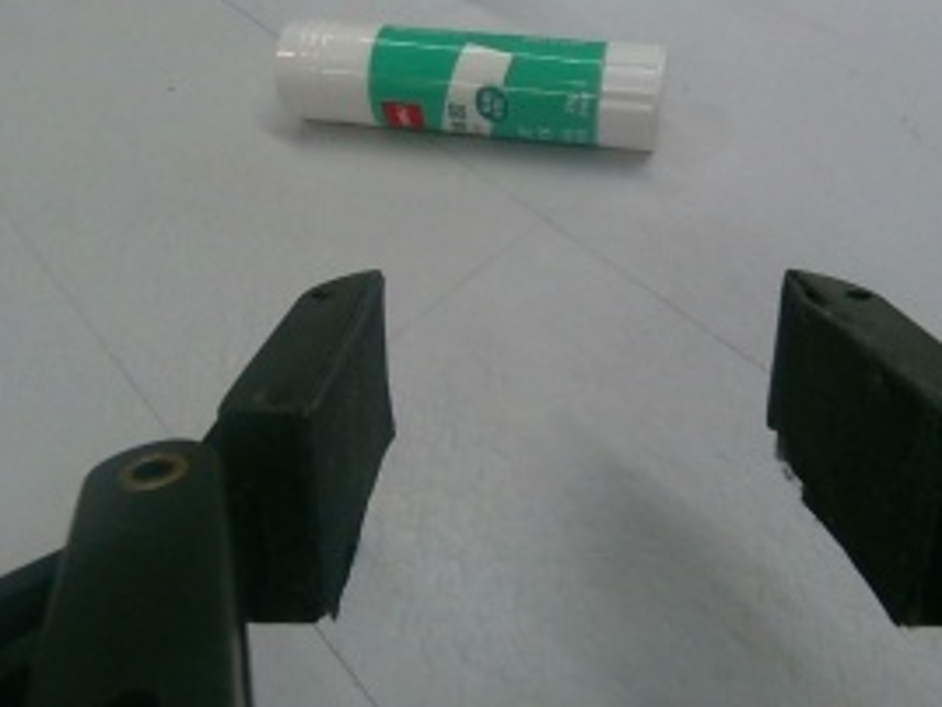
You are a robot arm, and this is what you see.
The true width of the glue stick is 23 mm.
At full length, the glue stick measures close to 96 mm.
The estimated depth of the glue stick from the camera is 185 mm.
